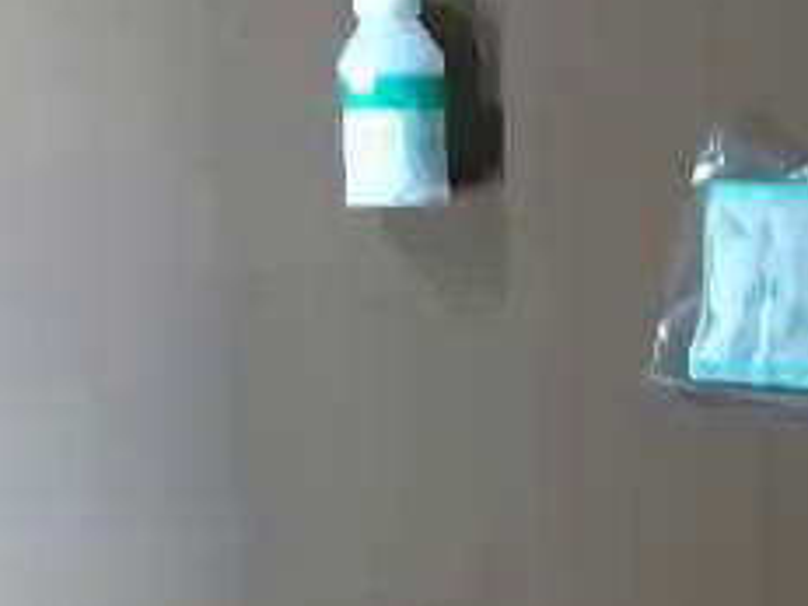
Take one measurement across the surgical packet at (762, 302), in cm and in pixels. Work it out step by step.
Physical size ~ 11.2 cm
Opposite edges: (746, 396), (791, 148)
Apparent size = sqrt((791 - 746)**2 + (396 - 148)**2) = 252 px
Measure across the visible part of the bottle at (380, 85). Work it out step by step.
Physical size ~ 4.2 cm
Opposite edges: (341, 87), (442, 82)
Apparent size = sqrt((442 - 341)**2 + (87 - 82)**2) = 101 px
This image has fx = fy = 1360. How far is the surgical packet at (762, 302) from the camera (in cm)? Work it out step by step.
Depth = focal length * physical size / apparent size = 1360 * 11.2 / 252 = 60.4 cm
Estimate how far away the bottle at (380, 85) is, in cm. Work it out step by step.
Depth = focal length * physical size / apparent size = 1360 * 4.2 / 101 = 56.6 cm
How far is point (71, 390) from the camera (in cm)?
63.8
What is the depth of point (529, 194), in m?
0.61
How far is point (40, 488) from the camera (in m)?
0.65
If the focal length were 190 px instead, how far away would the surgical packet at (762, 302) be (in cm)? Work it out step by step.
Depth = focal length * physical size / apparent size = 190 * 11.2 / 252 = 8.4 cm
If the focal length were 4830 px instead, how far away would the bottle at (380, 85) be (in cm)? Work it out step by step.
Depth = focal length * physical size / apparent size = 4830 * 4.2 / 101 = 200.9 cm
